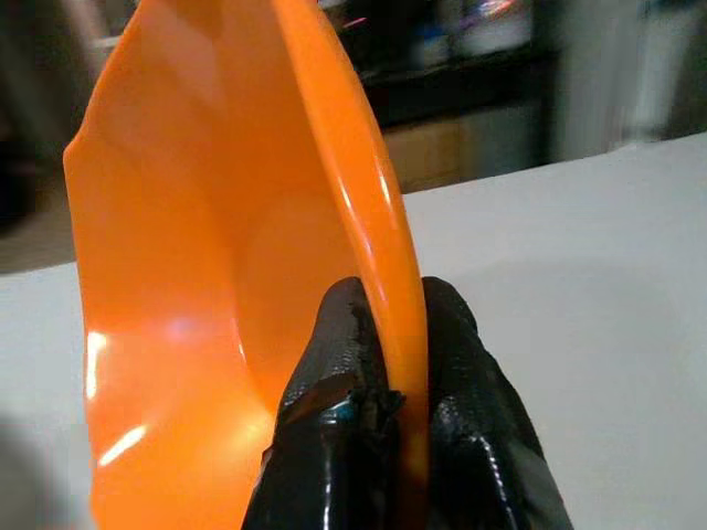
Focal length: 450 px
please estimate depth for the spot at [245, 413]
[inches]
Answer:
About 7.3 in.
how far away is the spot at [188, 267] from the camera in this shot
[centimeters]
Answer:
About 19.3 cm.
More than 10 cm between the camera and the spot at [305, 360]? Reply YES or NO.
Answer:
NO.
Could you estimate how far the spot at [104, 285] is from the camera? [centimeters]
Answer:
About 19.9 cm.
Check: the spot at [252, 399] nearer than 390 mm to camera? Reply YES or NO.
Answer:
YES.
